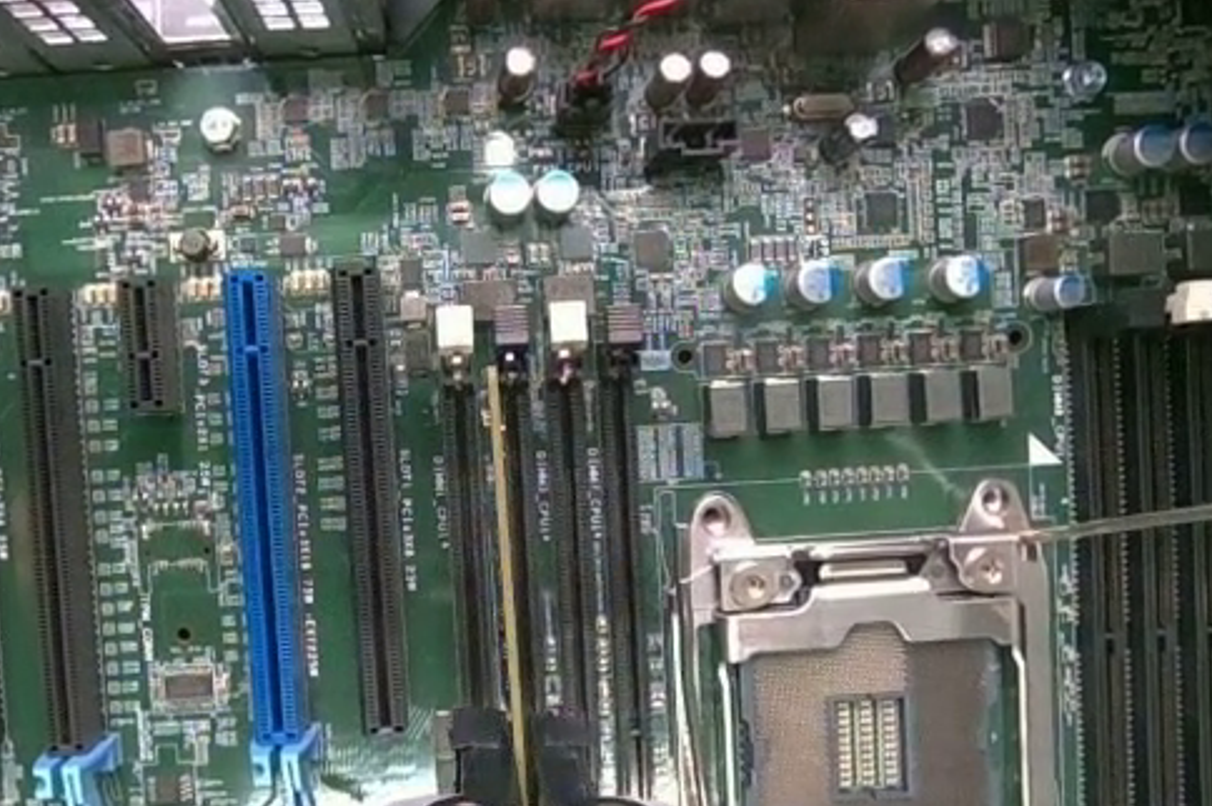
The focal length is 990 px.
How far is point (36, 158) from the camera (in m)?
0.194
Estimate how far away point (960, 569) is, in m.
0.192
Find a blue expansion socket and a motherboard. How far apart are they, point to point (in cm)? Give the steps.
Blue expansion socket: at (254, 309), depth ≈ 18.8 cm
Motherboard: at (319, 406), depth ≈ 19.6 cm
Gap across the image ≈ 2.2 cm
Depth gap = 19.6 - 18.8 = 0.8 cm
Straight-line distance = √(gap across the image² + depth gap²) = √(2.2² + 0.8²) = 2.3 cm
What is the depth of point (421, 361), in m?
0.196
